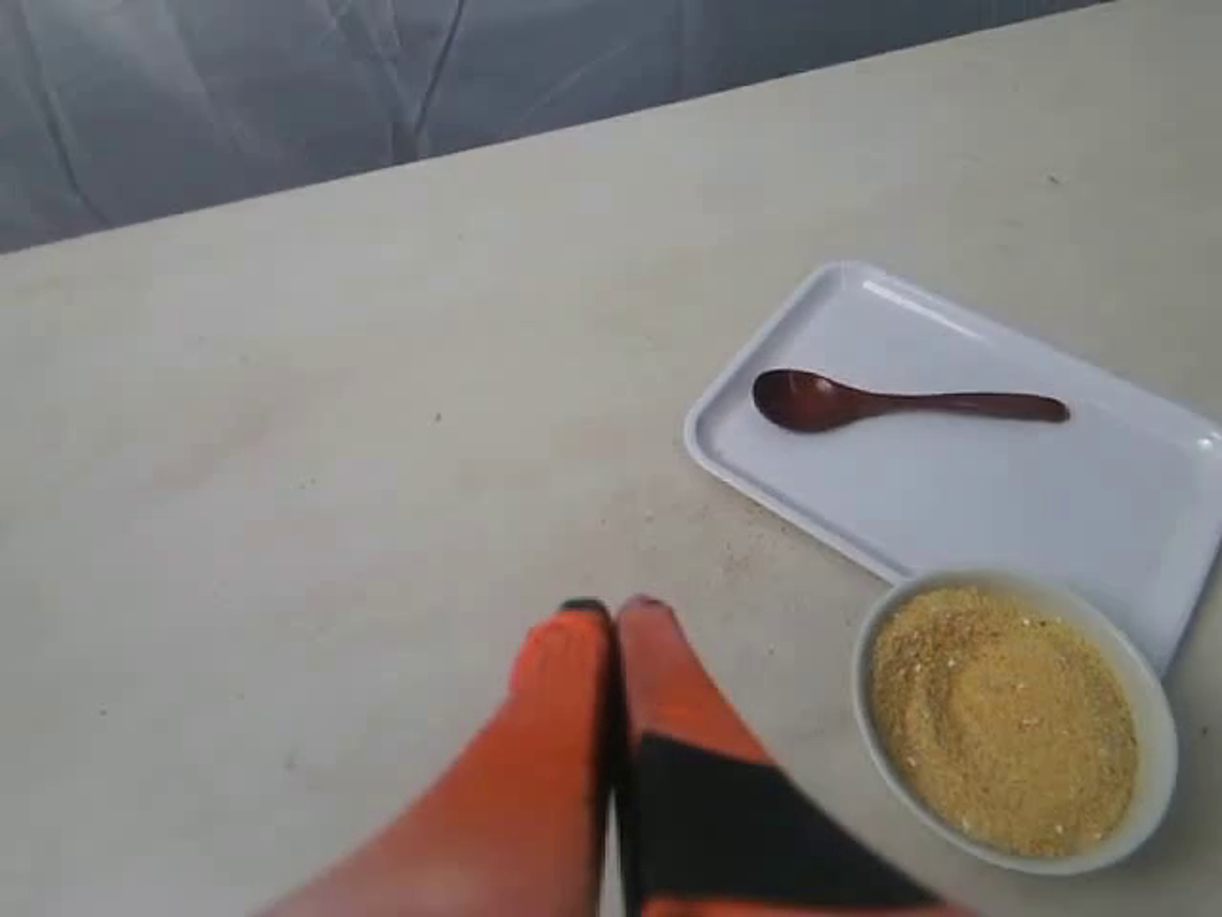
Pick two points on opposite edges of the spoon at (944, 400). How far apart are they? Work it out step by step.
True size ≈ 17.1 cm
Opposite edges: (755, 400), (1056, 400)
Size in pixels = 1056 - 755 = 301 px
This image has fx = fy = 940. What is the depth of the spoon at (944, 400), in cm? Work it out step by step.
Depth = focal length · true size / size in pixels = 940 · 17.1 / 301 = 53.4 cm
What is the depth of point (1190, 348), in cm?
56.0
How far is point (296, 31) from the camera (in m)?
0.73
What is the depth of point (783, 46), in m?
0.84
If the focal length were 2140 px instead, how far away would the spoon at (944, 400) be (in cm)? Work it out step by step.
Depth = focal length · true size / size in pixels = 2140 · 17.1 / 301 = 121.6 cm
